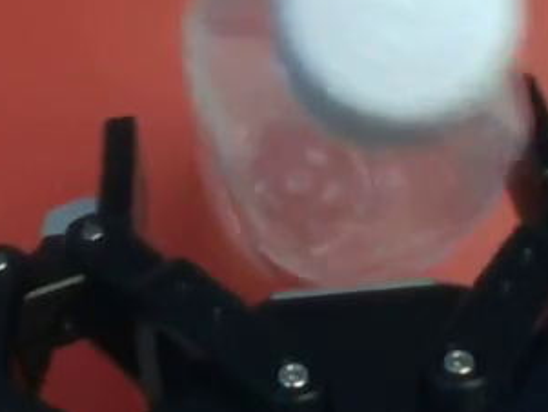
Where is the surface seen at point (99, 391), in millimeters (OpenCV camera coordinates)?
(-59, 62, 367)

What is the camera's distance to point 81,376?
1.206ft

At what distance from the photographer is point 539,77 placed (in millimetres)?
387

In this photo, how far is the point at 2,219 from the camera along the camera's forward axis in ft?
1.22

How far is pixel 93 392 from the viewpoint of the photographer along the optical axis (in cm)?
36.7

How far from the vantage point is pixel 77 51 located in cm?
37.8

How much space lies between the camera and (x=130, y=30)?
0.38 metres

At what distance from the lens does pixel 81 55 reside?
0.38 m

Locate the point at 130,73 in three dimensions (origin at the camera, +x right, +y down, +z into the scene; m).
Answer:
(-0.049, -0.045, 0.378)

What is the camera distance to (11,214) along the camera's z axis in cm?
37.2

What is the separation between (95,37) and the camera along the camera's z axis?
37.9 centimetres
